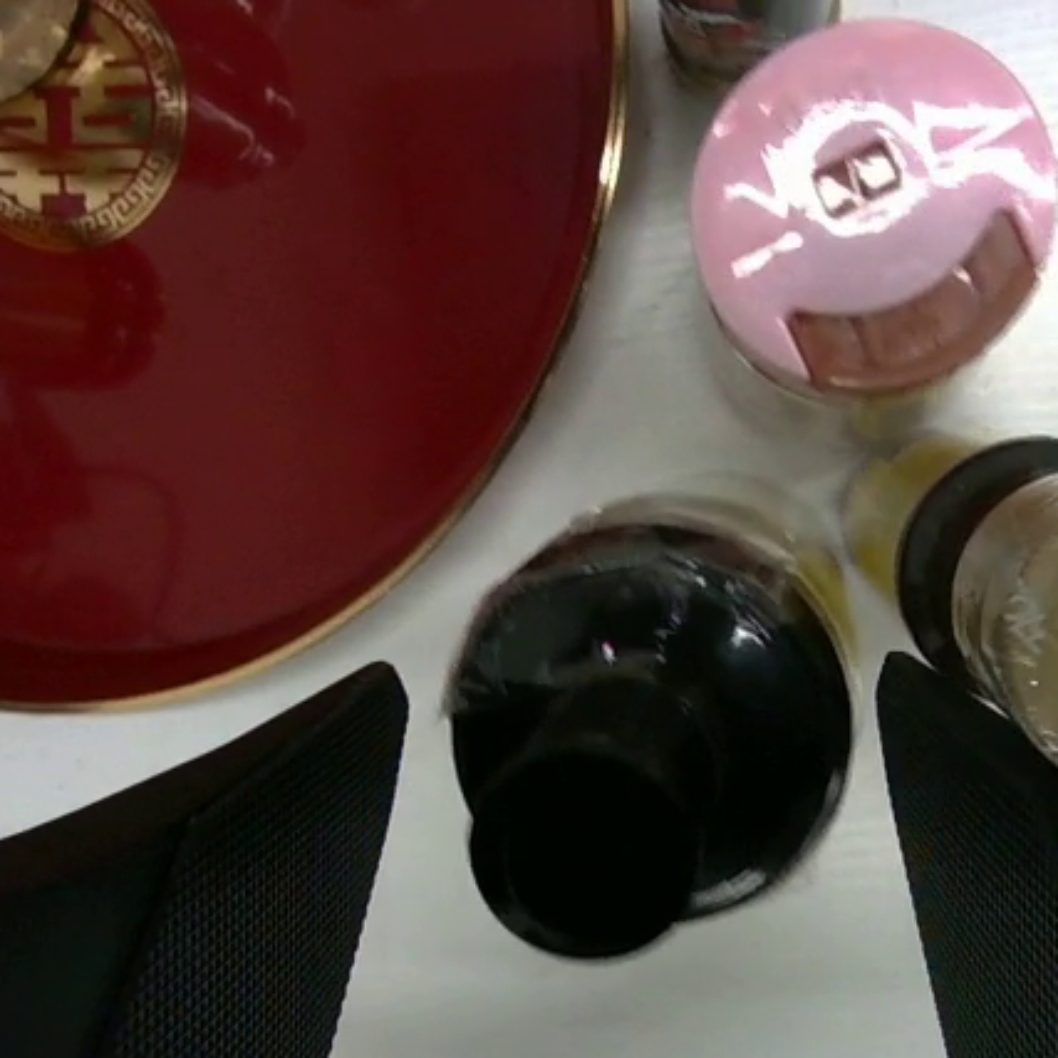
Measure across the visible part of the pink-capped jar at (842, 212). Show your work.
Real size ≈ 4.5 cm
Opposite edges: (697, 168), (1036, 271)
Apparent size = sqrt((1036 - 697)^2 + (271 - 168)^2) = 354 px
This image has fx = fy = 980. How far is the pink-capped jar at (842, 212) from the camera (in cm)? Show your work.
Distance from the camera = focal length * real size / apparent size = 980 * 4.5 / 354 = 12.5 cm
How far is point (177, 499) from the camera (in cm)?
25.5
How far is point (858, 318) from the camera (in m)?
0.126
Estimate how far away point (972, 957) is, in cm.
10.3
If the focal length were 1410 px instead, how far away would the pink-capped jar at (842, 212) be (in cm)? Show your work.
Distance from the camera = focal length * real size / apparent size = 1410 * 4.5 / 354 = 17.9 cm
